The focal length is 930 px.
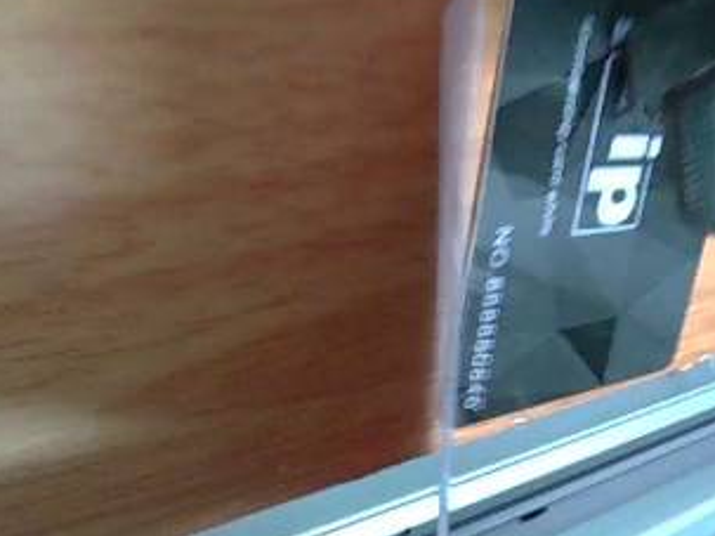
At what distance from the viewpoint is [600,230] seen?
0.440 ft

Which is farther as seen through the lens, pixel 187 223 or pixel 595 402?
pixel 595 402

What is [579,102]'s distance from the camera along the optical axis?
122 mm

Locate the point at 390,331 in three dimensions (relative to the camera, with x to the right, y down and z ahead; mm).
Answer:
(4, 8, 118)

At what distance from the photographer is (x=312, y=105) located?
0.326ft

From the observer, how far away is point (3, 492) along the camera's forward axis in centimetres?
9.5

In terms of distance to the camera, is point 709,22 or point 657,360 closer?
point 709,22

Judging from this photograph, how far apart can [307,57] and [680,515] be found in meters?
0.13

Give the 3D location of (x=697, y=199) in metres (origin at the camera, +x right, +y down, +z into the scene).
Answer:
(0.035, -0.007, 0.094)

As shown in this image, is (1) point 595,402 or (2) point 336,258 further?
(1) point 595,402

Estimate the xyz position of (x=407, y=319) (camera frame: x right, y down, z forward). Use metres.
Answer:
(0.007, 0.007, 0.119)

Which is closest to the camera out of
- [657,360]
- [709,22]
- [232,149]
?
[232,149]

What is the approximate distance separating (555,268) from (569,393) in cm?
2.5

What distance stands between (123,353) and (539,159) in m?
0.06

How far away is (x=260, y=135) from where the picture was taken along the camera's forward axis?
0.10m

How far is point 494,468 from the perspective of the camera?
0.15m

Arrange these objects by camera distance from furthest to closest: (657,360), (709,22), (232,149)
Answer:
(657,360) > (709,22) > (232,149)

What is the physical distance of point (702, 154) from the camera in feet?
0.30

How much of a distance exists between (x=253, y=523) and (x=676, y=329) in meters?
0.08

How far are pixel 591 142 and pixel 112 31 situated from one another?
6.8cm

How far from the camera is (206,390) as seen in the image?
105 mm

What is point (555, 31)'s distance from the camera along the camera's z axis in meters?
0.12

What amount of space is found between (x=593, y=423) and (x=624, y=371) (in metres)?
0.02
